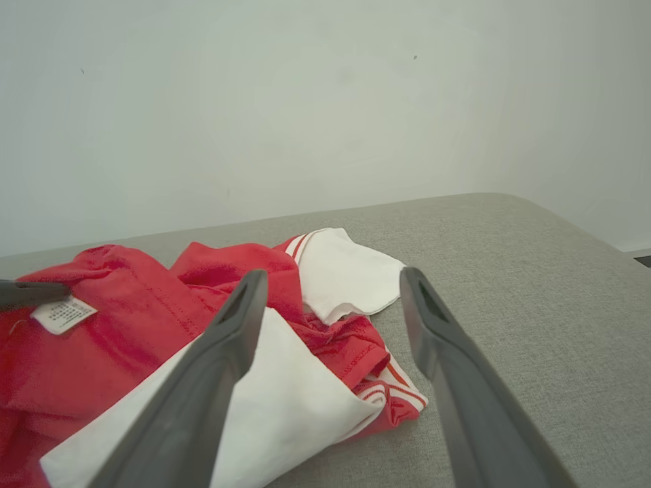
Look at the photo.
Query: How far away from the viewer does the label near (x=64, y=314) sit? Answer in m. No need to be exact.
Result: 0.22
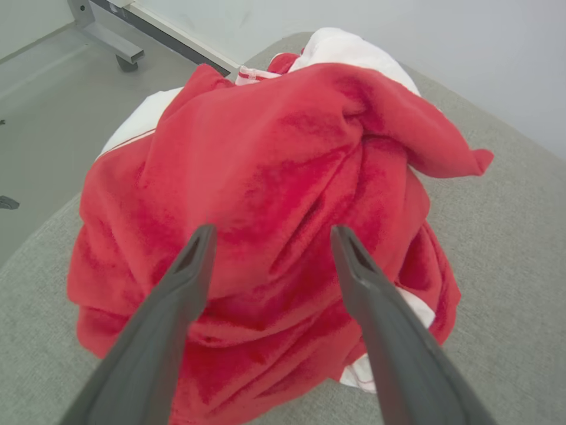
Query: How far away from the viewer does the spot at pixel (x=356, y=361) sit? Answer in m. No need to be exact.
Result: 0.16
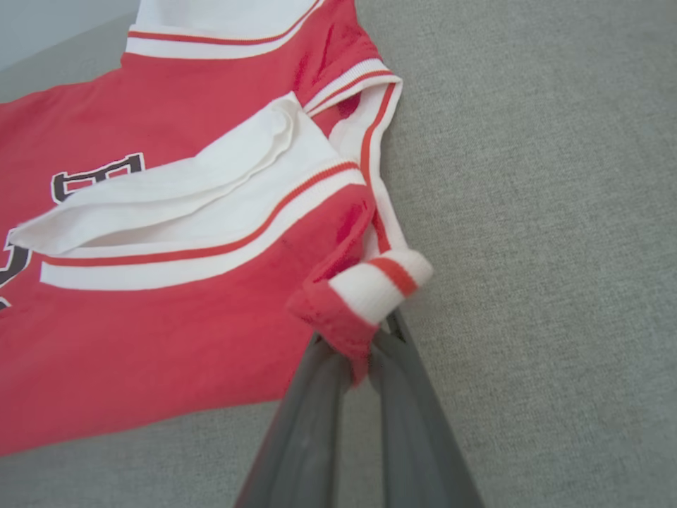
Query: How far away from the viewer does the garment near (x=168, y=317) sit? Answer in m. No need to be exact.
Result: 0.17
